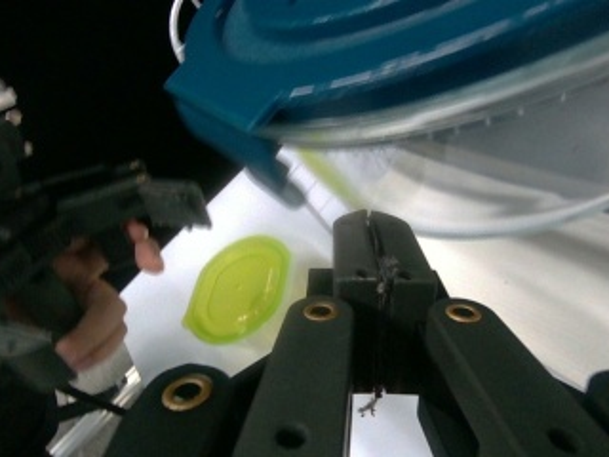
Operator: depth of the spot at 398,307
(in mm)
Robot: Roughly 79 millimeters.
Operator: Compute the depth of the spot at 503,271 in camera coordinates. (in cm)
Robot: Somewhere near 29.3 centimeters.
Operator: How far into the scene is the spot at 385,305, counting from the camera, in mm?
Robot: The depth is 79 millimeters.
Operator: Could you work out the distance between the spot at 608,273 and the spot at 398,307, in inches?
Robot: approx 9.9 inches
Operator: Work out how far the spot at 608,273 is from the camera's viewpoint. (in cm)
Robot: Around 25.5 centimeters.
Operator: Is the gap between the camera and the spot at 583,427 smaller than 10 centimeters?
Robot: yep
